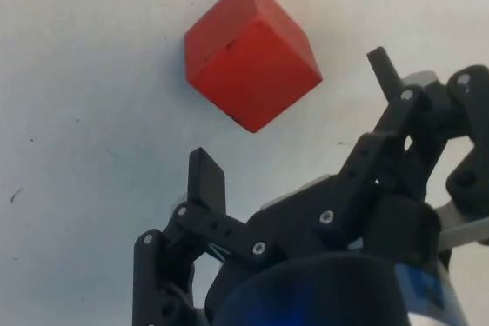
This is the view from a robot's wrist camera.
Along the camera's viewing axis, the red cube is 25.0 cm out.
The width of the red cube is 6.8 cm.
